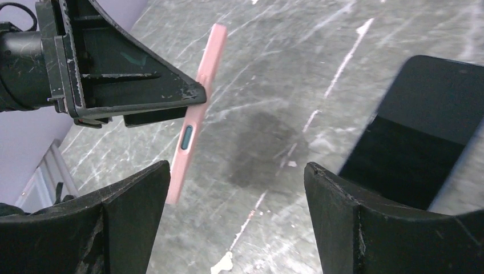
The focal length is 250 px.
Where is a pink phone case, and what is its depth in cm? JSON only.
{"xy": [194, 114], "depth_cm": 18.4}
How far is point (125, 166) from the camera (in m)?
0.406
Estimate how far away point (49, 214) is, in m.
0.071
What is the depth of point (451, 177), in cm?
18.6
